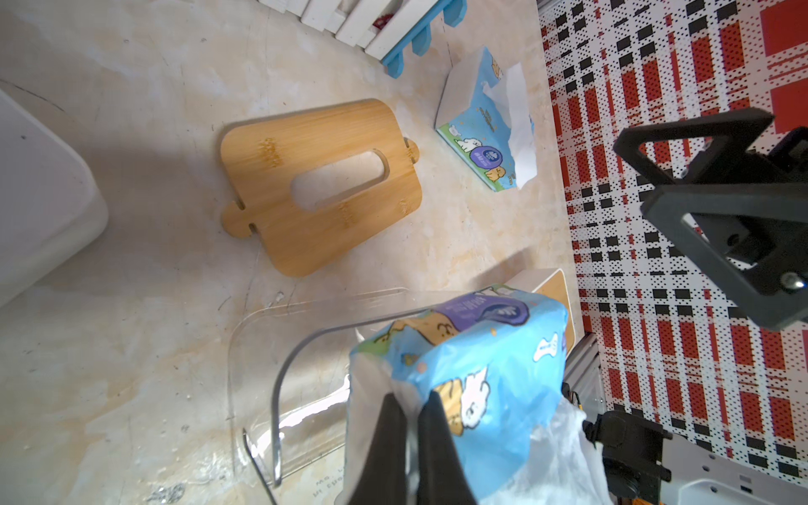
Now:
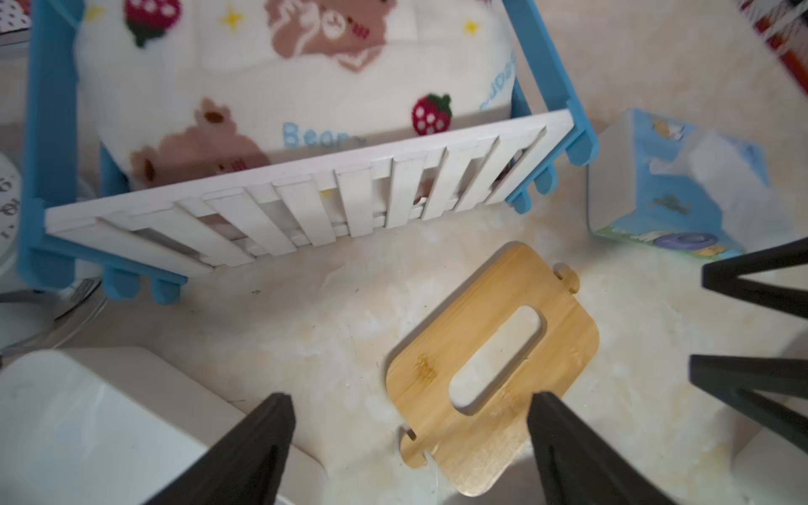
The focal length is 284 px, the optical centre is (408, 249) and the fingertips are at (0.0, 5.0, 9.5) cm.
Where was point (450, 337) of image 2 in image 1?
[304, 139]
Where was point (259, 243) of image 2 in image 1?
out of view
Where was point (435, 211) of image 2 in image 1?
[318, 20]
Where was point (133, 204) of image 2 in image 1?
out of view
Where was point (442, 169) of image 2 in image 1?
out of view
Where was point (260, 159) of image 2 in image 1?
out of view
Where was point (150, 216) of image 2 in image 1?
out of view
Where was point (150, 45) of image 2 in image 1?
out of view
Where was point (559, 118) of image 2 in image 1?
out of view
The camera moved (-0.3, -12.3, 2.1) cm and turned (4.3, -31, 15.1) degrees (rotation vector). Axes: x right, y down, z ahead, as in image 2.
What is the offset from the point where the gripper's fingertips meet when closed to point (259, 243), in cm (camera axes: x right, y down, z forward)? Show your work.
Match in image 1: out of view, so can't triangulate
Estimated depth: about 19.4 cm
Right of the camera = (x - centre x) * depth / focal length = (259 - 408) * 19.4 / 284 = -10.2 cm
Down from the camera = (y - centre y) * depth / focal length = (243 - 249) * 19.4 / 284 = -0.4 cm
Offset = (right, down, depth) - fingertips = (-10.2, -0.4, 19.4) - (0.0, 5.0, 9.5) = (-10.2, -5.4, 9.9) cm
Between the fingers? no
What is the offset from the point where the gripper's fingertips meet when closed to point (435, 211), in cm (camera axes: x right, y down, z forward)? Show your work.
Match in image 1: (318, 20)
Lens distortion: small
With the camera's turn undone = (318, 20) rotated by (-4.3, 31, -15.1) degrees = (426, 75)
Shift in y = 75 - 211 = -136 px
Pixels from centre = 75 - 249 = -174 px
Depth = (focal length * move down - pixels from centre * move ahead) / shift = (284 * (-12.3) - (-174) * 2.1) / (-136) = (-3493.2 - (-365.4)) / (-136) = -3127.8 / (-136) = 23.0 cm
Right of the camera: about 2.2 cm
Down from the camera: about -2.9 cm
Offset = (right, down, depth) - fingertips = (2.2, -2.9, 23.0) - (0.0, 5.0, 9.5) = (2.2, -7.9, 13.5) cm
Between the fingers? no
